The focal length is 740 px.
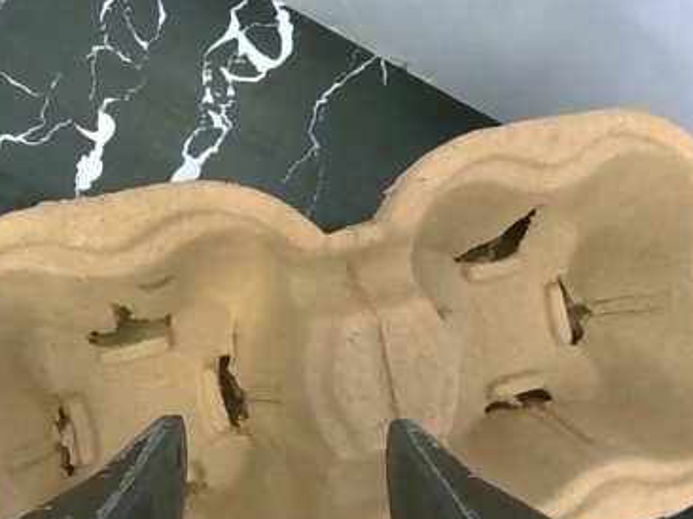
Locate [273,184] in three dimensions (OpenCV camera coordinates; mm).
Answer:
(-28, -28, 285)

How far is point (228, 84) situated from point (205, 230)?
0.479 ft

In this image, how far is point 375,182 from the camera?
0.30 m

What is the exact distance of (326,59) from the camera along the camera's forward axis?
0.30m

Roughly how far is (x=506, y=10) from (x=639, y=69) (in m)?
0.05

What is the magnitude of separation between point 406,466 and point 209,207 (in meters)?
0.07

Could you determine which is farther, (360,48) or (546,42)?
(360,48)

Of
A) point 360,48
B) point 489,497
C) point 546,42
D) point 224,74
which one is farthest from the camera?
point 360,48

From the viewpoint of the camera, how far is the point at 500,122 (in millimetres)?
324

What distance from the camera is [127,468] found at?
0.356 feet

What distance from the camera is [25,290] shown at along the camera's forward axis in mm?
147

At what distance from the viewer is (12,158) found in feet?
0.83

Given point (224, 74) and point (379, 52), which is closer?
point (224, 74)

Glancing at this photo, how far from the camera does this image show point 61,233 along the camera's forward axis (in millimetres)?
142

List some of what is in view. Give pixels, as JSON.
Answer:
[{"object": "brown pulp carrier", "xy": [589, 252]}]

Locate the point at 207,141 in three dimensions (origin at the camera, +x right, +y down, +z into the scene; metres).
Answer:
(-0.052, -0.044, 0.278)

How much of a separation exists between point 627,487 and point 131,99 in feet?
0.68

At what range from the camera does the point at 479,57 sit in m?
0.28
